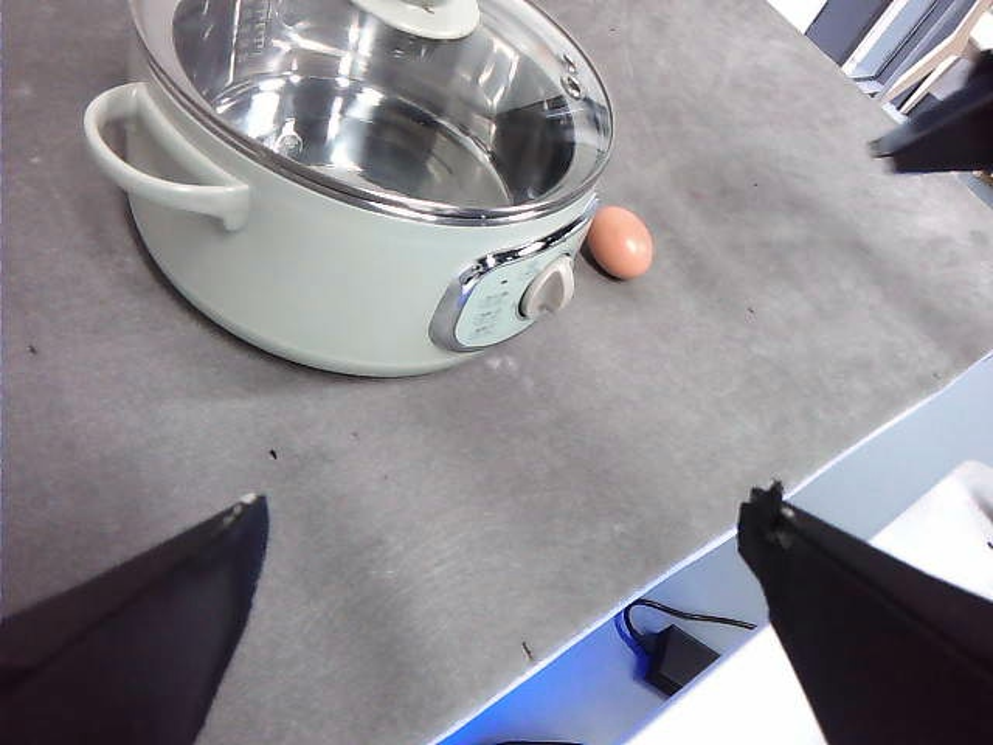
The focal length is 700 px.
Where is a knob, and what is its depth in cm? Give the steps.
Location: (550, 291)
Opposite edges: (525, 317), (572, 270)
Span in the image = sqrt((572 - 525)^2 + (317 - 270)^2) = 66 px
Physical span: about 3.5 cm
Distance = focal length * physical span / span in the image = 700 * 3.5 / 66 = 37.1 cm
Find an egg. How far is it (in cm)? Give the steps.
Location: (618, 239)
Opposite edges: (599, 264), (642, 221)
Span in the image = sqrt((642 - 599)^2 + (264 - 221)^2) = 61 px
Physical span: about 4.5 cm
Distance = focal length * physical span / span in the image = 700 * 4.5 / 61 = 51.6 cm
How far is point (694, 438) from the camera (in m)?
0.47
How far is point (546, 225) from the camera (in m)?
0.34
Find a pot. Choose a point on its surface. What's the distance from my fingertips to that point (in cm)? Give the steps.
Where the fingertips would meet: pixel (507, 515), depth: about 13.3 cm
Pot: pixel (446, 109), depth: about 45.7 cm
Ahead = object depth - fingertip depth = 45.7 - 13.3 = 32.4 cm
Right of the fingertips: about -4.0 cm
Down from the fingertips: about -19.8 cm
Total distance = sqrt(ahead^2 + right^2 + down^2) = sqrt(32.4^2 + (-4.0)^2 + (-19.8)^2) = 38.2 cm
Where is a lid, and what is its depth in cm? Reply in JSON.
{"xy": [388, 115], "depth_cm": 46.0}
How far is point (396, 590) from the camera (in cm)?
33.9
